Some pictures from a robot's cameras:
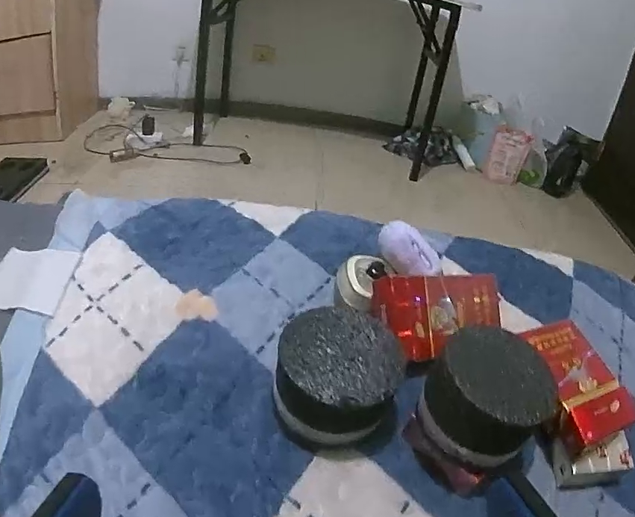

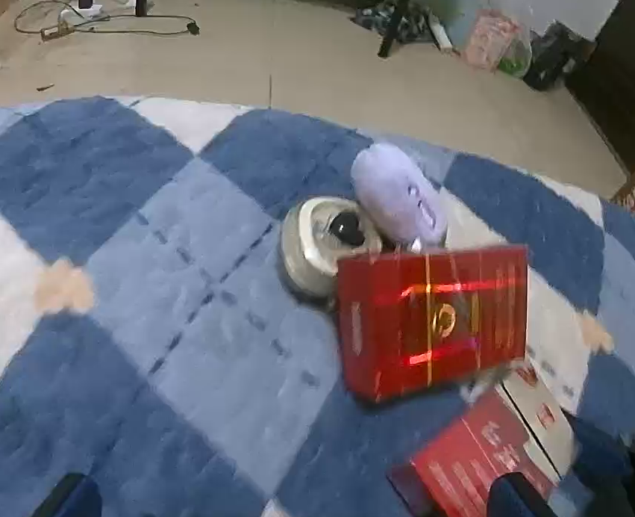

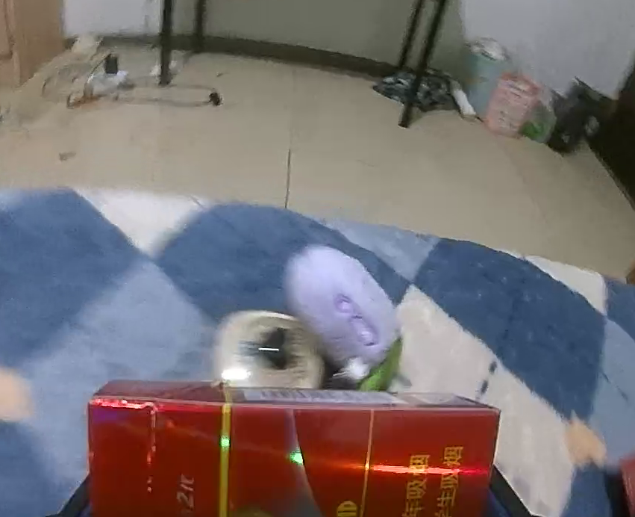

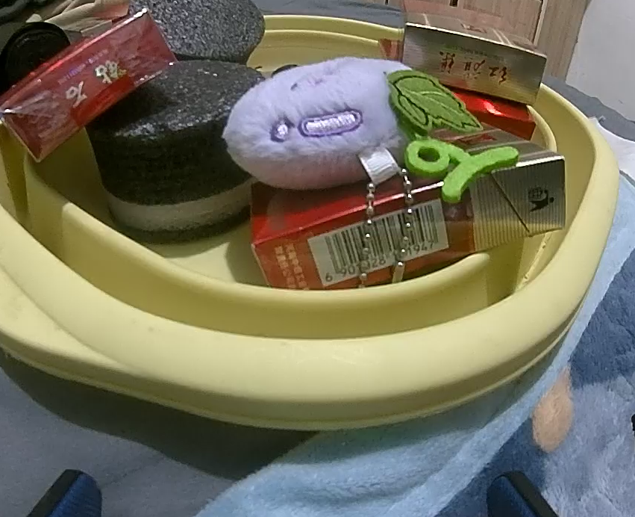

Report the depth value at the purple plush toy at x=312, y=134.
It's 11 centimetres away.
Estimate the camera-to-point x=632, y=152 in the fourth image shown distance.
22 centimetres, roughly.
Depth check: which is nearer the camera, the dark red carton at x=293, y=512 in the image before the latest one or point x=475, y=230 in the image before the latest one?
The dark red carton at x=293, y=512 in the image before the latest one.
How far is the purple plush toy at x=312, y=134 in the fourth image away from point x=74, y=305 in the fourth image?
7 centimetres
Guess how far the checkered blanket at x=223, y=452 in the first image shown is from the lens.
Approximately 22 centimetres.
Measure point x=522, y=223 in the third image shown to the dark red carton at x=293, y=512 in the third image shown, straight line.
They're about 127 centimetres apart.
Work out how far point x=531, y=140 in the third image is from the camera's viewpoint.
Approximately 159 centimetres.
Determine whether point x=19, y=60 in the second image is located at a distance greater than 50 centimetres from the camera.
yes
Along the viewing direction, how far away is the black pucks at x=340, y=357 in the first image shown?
Estimated at 23 centimetres.
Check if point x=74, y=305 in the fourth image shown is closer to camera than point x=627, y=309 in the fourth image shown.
yes
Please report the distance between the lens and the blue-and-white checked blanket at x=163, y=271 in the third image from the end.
I'd estimate 19 centimetres.
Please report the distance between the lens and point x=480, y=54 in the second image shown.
Somewhere near 151 centimetres.
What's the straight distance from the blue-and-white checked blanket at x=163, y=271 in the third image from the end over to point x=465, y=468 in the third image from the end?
Close to 15 centimetres.
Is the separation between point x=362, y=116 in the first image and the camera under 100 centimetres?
no
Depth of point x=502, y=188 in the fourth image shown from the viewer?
I'd say 11 centimetres.
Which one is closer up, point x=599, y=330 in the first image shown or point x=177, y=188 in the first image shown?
Point x=599, y=330 in the first image shown is closest.
